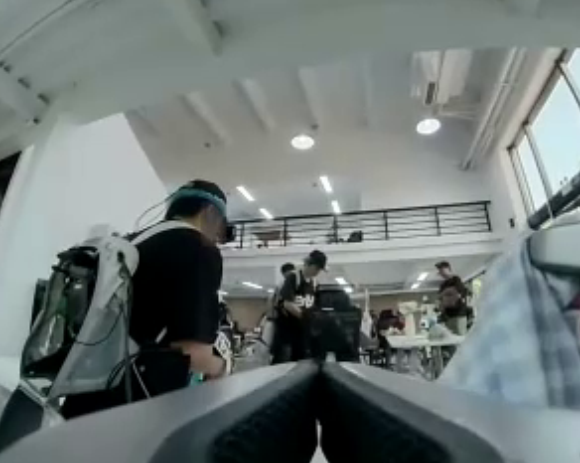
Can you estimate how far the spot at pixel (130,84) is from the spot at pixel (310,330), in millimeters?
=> My estimate is 2438 mm.
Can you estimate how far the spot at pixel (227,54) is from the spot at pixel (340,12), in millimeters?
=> My estimate is 768 mm.
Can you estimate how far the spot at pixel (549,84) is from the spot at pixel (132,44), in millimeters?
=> My estimate is 5876 mm.
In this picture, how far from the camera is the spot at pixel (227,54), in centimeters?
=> 174.1 cm, roughly.
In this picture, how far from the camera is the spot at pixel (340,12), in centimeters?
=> 154.5 cm from the camera.
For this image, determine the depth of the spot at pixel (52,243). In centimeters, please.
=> The depth is 225.7 cm.
